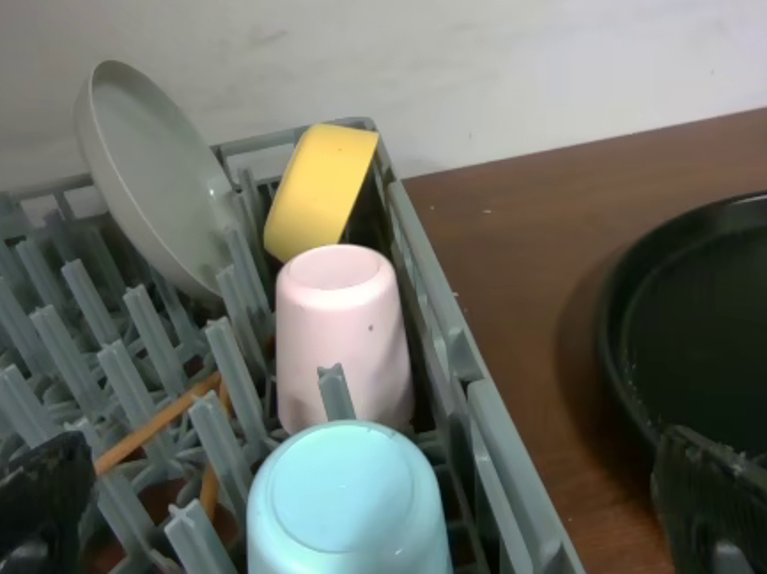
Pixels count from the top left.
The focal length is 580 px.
Along the approach axis, how far is the pink cup at pixel <339, 326> ahead of the jaws (cm)? Leave out the unit. Answer: 14.6
How much do the fingers need to go left or right to get in line with the yellow bowl at pixel <325, 176> (cm)? Leave out the unit. Count right as positive. Answer: -3.3
With a tolerance of 4 cm, is the gripper pointed at the pink cup at pixel <339, 326>? Reply YES or NO. Answer: NO
How far to go forward till I'm level with the small light-blue cup at pixel <344, 505> (cm)? Leave out the unit. Answer: 4.4
What is the depth gap between the gripper fingertips and the yellow bowl at pixel <325, 176>, along the approach direction only (cm)? Leave out the unit. Answer: 27.4
